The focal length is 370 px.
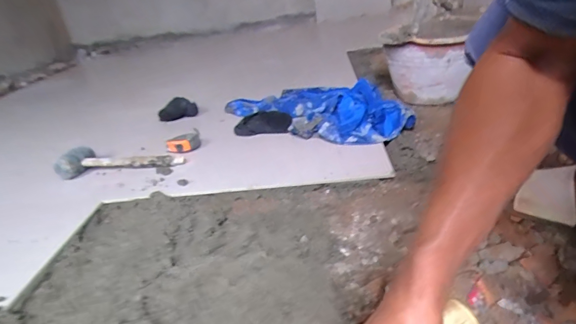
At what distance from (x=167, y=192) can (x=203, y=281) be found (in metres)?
0.290

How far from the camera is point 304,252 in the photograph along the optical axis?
1.822 ft

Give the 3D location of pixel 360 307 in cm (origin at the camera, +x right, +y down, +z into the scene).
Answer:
(9.4, 18.9, 48.3)

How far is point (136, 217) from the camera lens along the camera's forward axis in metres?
0.723

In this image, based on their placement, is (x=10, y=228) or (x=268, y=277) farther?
(x=10, y=228)

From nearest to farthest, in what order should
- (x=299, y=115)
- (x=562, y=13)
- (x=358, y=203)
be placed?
(x=562, y=13), (x=358, y=203), (x=299, y=115)

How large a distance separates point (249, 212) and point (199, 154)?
0.291 m

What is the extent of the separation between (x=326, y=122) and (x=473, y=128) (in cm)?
60.0

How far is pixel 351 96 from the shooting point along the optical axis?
89.0 centimetres

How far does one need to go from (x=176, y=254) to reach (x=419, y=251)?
1.418ft

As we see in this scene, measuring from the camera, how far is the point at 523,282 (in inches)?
19.31

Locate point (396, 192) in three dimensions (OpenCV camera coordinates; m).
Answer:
(0.202, 0.056, 0.690)

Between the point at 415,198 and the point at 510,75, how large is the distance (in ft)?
1.323

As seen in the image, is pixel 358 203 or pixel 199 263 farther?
pixel 358 203

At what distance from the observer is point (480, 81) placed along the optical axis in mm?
296

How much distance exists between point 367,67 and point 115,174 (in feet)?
3.488

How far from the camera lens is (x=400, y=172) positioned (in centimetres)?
74.8

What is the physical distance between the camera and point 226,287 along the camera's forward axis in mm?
512

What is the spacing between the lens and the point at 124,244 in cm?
64.5

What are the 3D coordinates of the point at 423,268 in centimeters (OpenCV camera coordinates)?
(10.5, 8.2, 28.6)

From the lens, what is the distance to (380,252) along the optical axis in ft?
1.864

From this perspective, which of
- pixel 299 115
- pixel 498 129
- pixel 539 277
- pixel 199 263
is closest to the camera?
pixel 498 129

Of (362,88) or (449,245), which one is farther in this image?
(362,88)
